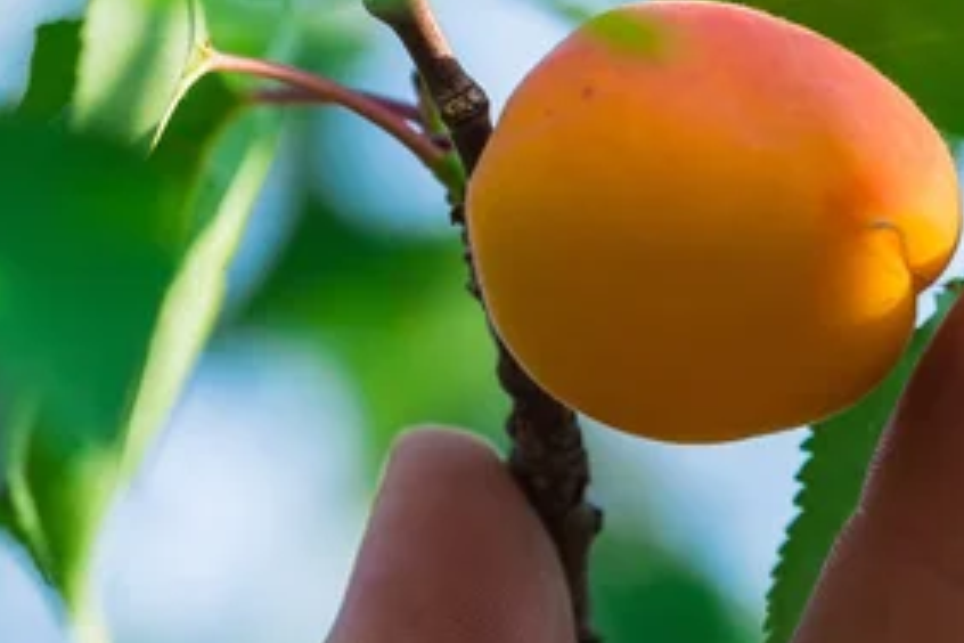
- Of the two, the spot at (466, 521) and the apricot at (709, 220), which one is farther back?
[a] the spot at (466, 521) [b] the apricot at (709, 220)
- [a]
- in the picture how much farther away the spot at (740, 405) is than the spot at (49, 234)
[a] 3.7 inches [b] 1.0 inches [c] 2.0 inches [d] 0.5 inches
- [a]
- So how far away from us is the spot at (914, 189) in this picture?
[a] 12.8 inches [b] 6.1 inches [c] 2.9 inches [d] 26.9 inches
- [a]
- need distance the spot at (466, 521) to the apricot at (709, 220)
[a] 3.4 inches [b] 5.4 inches
- [a]
